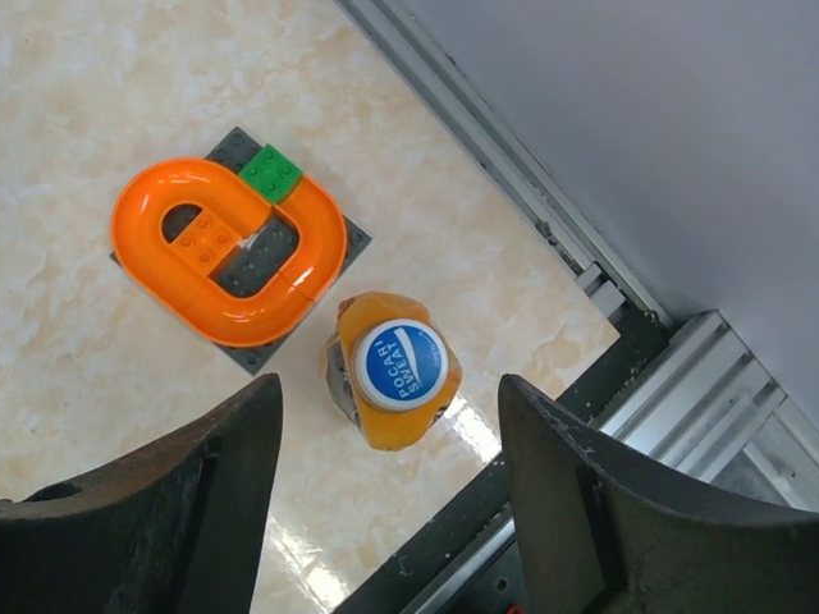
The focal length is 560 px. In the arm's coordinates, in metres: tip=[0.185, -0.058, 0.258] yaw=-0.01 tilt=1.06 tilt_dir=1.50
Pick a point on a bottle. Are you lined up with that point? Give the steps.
Bottle: pixel (387, 354)
Spot straight below the gripper: (380, 391)
Gap right in the image: about 0.002 m
Gap up in the image: about 0.012 m
Image right, in the arm's axes = (cos(yaw), sin(yaw)) = (cos(-0.01), sin(-0.01)) = (1.000, -0.010)
Image up, in the arm's axes = (-sin(yaw), cos(yaw)) = (0.010, 1.000)
Move = gap right * image right + gap up * image up = 0.002 * (1.000, -0.010) + 0.012 * (0.010, 1.000) = (0.002, 0.012) m
Goal = tip + move = (0.185, -0.058) + (0.002, 0.012) = (0.187, -0.046) m
Distance to move = sqrt(0.002^2 + 0.012^2) = 0.012 m
Lined up (within 0.02 m)? 0.012 < 0.02, so yes
